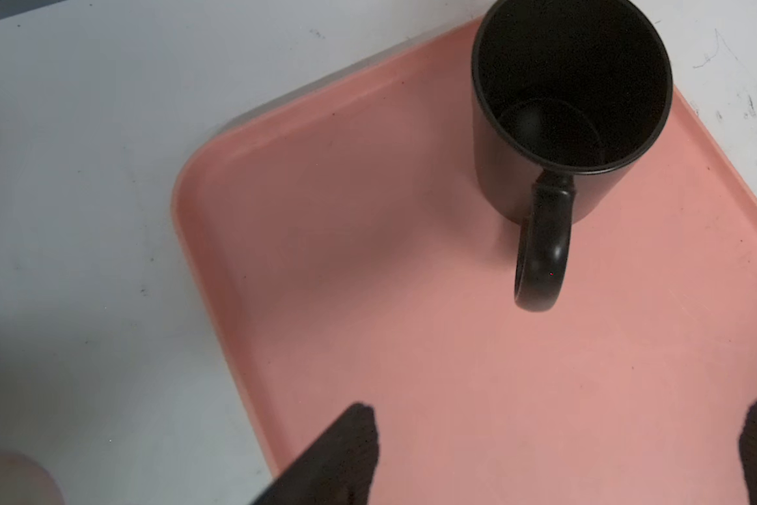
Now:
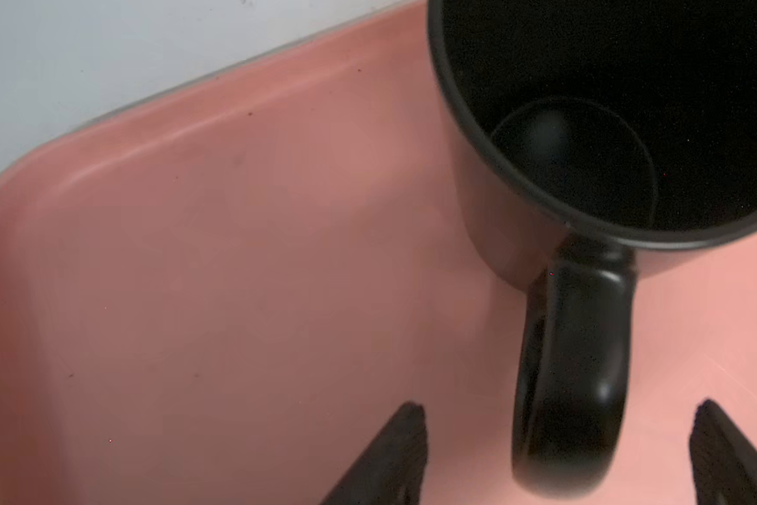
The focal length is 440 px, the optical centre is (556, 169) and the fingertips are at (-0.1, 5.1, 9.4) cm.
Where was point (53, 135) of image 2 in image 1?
[212, 131]
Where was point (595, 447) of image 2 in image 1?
[554, 274]
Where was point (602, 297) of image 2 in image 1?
[558, 202]
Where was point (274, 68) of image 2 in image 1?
[349, 84]
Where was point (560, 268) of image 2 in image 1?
[537, 189]
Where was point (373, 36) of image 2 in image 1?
[412, 60]
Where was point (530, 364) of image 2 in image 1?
[524, 244]
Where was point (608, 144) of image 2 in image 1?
[570, 123]
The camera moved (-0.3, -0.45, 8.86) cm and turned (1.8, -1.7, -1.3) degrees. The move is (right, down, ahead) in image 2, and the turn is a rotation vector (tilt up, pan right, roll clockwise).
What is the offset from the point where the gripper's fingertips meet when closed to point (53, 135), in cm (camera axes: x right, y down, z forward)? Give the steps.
Same point in image 1: (212, 131)
Lens distortion: small
Without the rotation = (212, 131) rotated by (-1.8, 1.7, 1.3) degrees = (234, 138)
Parallax in x = 234 − 53 = 181 px
Pixels from centre = 234 − 556 = -322 px
Depth = (focal length × move right − pixels from centre × move ahead) / parallax = (440 × (-0.3) − (-322) × 8.86) / 181 = (-132 − (-2852.92)) / 181 = 2720.92 / 181 = 15.0 cm
Right of the camera = (x − centre x) × depth / focal length = (53 − 556) × 15.0 / 440 = -17.1 cm
Down from the camera = (y − centre y) × depth / focal length = (135 − 169) × 15.0 / 440 = -1.2 cm
Offset = (right, down, depth) − fingertips = (-17.1, -1.2, 15.0) − (-0.1, 5.1, 9.4) = (-17.0, -6.3, 5.6) cm
Between the fingers? no
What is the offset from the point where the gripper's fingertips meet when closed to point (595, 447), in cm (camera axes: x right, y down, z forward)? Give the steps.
Same point in image 1: (554, 274)
Lens distortion: small
Without the rotation = (554, 274) rotated by (-1.8, 1.7, 1.3) degrees = (565, 289)
Parallax in y = 289 − 447 = -158 px
Pixels from centre = 289 − 169 = 120 px
Depth = (focal length × move down − pixels from centre × move ahead) / parallax = (440 × (-0.45) − 120 × 8.86) / (-158) = (-198 − 1063.2) / (-158) = -1261.2 / (-158) = 8.0 cm
Right of the camera ≈ 0.7 cm
Down from the camera ≈ 4.7 cm
Offset = (right, down, depth) − fingertips = (0.7, 4.7, 8.0) − (-0.1, 5.1, 9.4) = (0.8, -0.4, -1.4) cm
Between the fingers? yes
